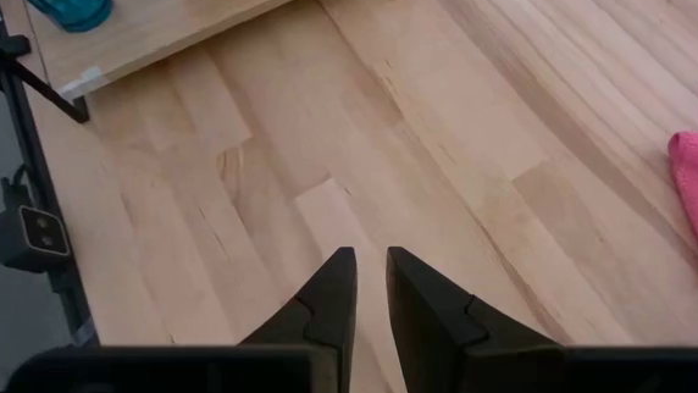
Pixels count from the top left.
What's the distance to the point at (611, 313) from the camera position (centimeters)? roughly 32 cm
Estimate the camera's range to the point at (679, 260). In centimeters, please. roughly 33 cm
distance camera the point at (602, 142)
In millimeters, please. roughly 376 mm
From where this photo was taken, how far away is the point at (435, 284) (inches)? roughly 3 in
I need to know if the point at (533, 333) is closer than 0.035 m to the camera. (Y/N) N
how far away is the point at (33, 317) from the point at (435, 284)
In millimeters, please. roughly 395 mm
